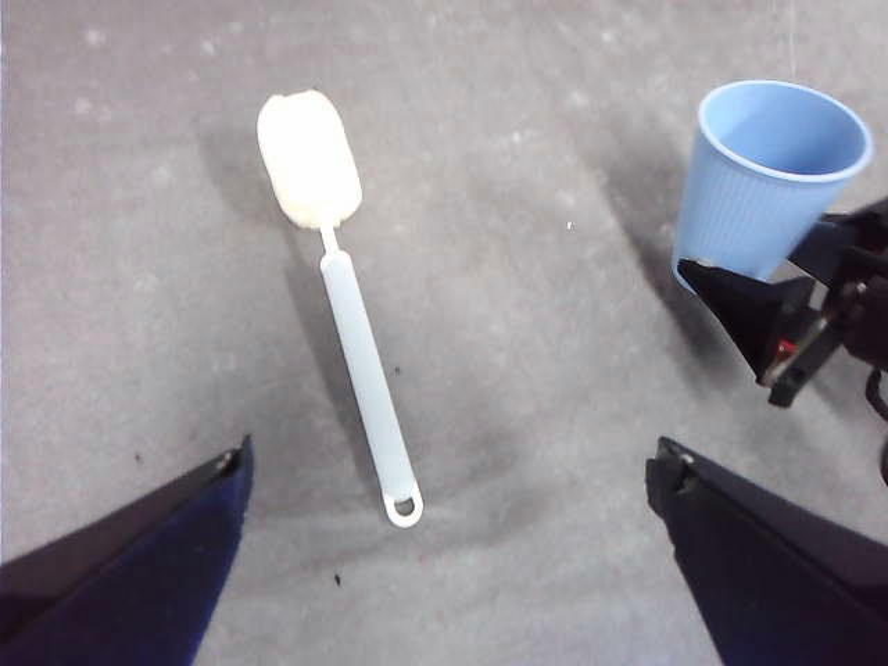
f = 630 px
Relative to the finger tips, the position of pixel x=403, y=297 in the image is higher.
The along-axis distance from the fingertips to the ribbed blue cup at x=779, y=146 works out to 11 inches.
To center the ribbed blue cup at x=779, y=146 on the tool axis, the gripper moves 8 inches to the right and 2 inches up.
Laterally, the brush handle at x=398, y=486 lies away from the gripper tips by 1 inch to the left.
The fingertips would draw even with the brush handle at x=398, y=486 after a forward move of 7 inches.
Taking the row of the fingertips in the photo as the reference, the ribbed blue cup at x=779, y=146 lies above it.
